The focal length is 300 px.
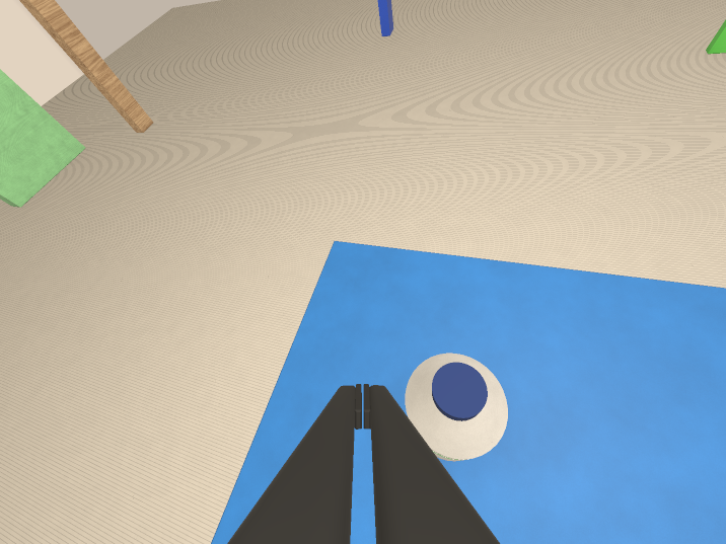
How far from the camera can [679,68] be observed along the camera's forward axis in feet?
5.523

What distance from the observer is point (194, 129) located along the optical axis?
2.353m

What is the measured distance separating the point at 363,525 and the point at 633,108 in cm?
220.6

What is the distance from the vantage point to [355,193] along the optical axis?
1.634 meters

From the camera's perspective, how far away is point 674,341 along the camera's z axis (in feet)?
0.925

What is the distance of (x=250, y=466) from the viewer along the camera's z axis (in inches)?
11.52

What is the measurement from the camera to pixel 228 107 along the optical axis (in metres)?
2.434

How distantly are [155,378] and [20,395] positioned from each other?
0.665m

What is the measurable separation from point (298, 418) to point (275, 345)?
995mm

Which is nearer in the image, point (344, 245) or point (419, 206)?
point (344, 245)

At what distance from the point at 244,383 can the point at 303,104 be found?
1.972 m

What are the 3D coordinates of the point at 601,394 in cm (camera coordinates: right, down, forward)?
(21.2, 10.9, 27.1)

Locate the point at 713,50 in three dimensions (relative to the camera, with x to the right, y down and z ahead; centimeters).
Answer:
(192.9, -122.7, 168.1)

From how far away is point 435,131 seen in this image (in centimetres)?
179.0

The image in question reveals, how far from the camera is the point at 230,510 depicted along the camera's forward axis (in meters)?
0.277

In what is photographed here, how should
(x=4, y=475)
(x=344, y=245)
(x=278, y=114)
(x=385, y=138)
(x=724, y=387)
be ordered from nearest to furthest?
(x=724, y=387) → (x=344, y=245) → (x=4, y=475) → (x=385, y=138) → (x=278, y=114)

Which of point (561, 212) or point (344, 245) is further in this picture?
point (561, 212)

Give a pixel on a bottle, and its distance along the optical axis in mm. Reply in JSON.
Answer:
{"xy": [457, 403], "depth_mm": 167}
